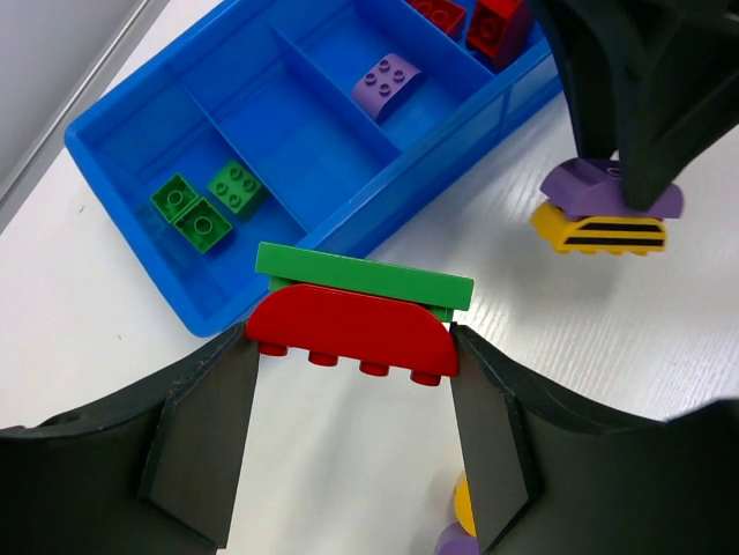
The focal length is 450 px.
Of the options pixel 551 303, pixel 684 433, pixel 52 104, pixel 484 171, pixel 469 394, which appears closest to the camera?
pixel 684 433

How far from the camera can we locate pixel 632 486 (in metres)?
0.050

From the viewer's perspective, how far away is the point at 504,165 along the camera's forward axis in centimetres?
35.0

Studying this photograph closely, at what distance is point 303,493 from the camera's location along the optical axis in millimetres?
311

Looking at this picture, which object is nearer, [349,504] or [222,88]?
[349,504]

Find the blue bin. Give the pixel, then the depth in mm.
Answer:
(300, 139), 380 mm

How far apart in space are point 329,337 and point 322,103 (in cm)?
30.4

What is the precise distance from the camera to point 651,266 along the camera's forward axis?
313 millimetres

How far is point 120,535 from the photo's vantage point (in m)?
0.070

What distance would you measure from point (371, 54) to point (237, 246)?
20.2cm

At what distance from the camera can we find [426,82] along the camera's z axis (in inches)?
14.70

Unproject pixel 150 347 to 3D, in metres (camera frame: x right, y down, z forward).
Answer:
(-0.177, 0.055, 0.356)

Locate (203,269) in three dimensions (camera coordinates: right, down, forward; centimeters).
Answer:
(-13.4, -0.6, 35.5)

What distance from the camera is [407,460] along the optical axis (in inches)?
12.04

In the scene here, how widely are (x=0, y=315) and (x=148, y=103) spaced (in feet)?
0.748

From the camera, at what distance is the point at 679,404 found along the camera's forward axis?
28.8cm

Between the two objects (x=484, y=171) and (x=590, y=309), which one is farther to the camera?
(x=484, y=171)

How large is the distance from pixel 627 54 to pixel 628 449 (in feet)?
0.508
